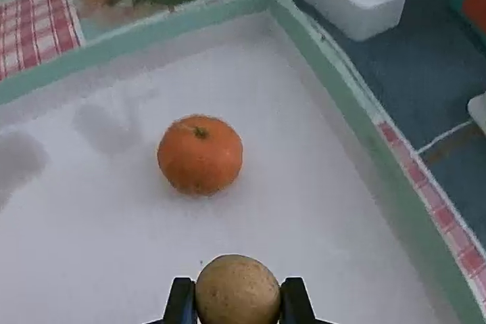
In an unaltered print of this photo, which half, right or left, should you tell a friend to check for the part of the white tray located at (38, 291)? left
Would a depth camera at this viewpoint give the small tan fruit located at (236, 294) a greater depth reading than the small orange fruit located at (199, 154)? no
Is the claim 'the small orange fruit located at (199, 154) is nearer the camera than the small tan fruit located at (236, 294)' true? no
